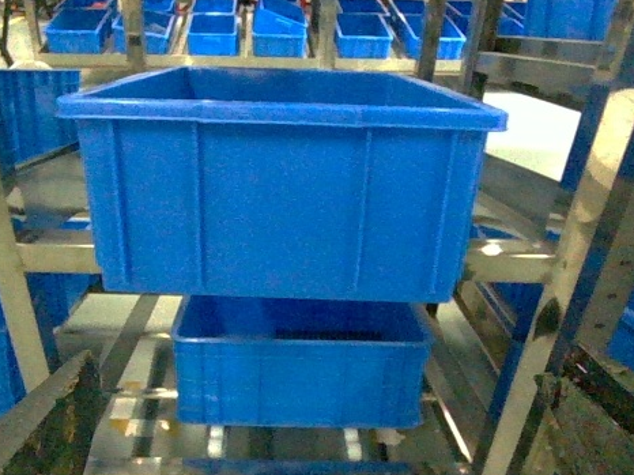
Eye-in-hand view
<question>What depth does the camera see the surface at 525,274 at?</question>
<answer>Around 67 centimetres.</answer>
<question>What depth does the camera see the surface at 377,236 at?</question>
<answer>Around 47 centimetres.</answer>
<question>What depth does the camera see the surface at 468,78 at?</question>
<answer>Around 114 centimetres.</answer>
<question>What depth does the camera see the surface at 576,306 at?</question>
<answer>Around 75 centimetres.</answer>
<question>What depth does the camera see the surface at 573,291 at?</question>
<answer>Around 76 centimetres.</answer>
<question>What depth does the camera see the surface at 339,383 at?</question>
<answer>Around 90 centimetres.</answer>
